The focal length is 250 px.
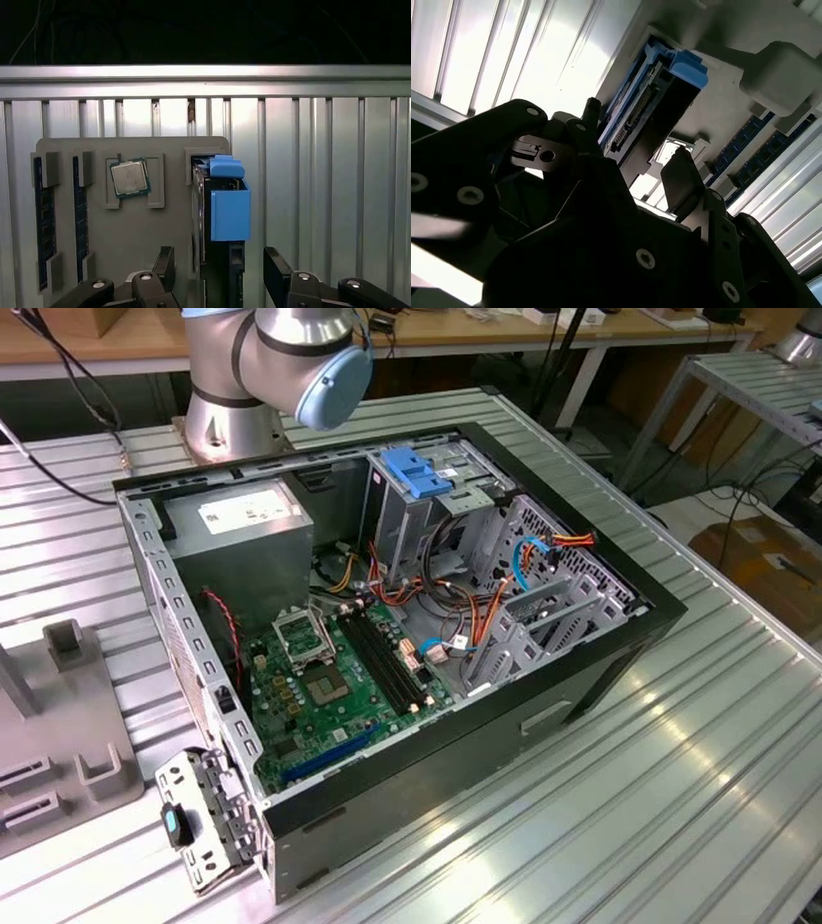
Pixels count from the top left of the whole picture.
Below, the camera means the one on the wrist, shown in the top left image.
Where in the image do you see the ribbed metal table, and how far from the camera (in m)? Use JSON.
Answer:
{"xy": [321, 193], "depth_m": 0.297}

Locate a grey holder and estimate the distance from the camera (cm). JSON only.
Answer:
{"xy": [129, 238], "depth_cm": 28.0}

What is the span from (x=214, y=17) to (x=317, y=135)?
3.019ft

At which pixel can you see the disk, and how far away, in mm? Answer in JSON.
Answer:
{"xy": [229, 208], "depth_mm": 129}

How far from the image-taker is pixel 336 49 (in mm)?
1055

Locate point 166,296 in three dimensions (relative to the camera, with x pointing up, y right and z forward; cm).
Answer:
(-4.9, -1.4, 8.9)

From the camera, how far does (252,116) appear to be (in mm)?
289

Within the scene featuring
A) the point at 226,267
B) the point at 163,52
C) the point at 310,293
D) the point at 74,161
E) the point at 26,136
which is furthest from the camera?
the point at 163,52

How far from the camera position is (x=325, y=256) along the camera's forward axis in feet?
0.987

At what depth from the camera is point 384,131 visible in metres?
0.298

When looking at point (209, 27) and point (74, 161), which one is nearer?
point (74, 161)

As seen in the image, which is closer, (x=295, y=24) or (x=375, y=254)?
(x=375, y=254)

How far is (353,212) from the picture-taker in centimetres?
30.0

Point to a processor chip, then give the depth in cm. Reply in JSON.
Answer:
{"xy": [130, 177], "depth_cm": 26.3}

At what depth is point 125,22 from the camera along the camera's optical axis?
1.013 m

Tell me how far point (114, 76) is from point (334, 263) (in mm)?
334

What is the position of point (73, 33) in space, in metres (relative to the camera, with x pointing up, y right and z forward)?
(0.496, -0.528, 1.005)

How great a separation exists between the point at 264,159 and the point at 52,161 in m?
0.227

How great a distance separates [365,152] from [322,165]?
0.055 meters

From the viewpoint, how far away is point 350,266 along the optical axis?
30.3 centimetres

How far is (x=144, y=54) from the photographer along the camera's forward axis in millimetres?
1015
